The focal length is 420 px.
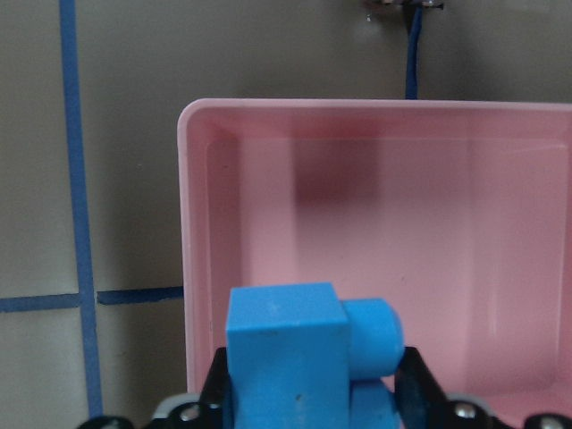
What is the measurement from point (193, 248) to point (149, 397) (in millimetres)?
174

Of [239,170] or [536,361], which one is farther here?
[536,361]

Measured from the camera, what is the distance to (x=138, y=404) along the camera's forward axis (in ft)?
1.05

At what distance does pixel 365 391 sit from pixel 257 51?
0.748ft

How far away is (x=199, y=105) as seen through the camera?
0.652ft

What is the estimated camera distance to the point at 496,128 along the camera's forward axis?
31.0 centimetres

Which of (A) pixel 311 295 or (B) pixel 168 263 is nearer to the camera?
(A) pixel 311 295

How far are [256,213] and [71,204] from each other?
127mm

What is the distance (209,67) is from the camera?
28.2 cm

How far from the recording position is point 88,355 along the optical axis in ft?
1.00

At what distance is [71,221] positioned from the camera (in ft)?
0.94

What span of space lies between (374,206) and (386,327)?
7.13 inches

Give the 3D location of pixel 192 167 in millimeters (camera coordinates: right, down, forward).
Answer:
(-52, -24, 217)

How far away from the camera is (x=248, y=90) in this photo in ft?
0.95

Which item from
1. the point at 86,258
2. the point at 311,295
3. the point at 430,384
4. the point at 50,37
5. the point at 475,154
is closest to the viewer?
the point at 430,384

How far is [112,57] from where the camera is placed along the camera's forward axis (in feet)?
0.89

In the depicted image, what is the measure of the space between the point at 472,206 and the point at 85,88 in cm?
29.4

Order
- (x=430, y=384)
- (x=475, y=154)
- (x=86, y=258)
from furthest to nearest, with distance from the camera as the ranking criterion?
(x=475, y=154)
(x=86, y=258)
(x=430, y=384)

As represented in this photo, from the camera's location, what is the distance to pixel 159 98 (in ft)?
0.92

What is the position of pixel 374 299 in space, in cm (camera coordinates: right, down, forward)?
(3.0, 3.2, 15.6)

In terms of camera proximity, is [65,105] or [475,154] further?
[475,154]

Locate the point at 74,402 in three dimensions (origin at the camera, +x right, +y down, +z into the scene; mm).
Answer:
(-165, 142, 313)

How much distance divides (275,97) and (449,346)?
0.25 meters
